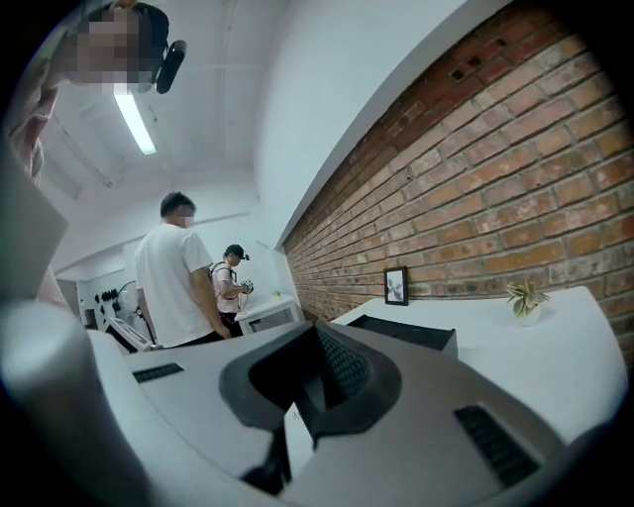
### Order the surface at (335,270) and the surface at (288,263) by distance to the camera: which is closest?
The surface at (335,270)

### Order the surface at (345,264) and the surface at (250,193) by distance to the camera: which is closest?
The surface at (345,264)

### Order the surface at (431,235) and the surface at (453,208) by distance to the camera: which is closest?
The surface at (453,208)

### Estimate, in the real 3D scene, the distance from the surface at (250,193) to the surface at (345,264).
221.1 centimeters

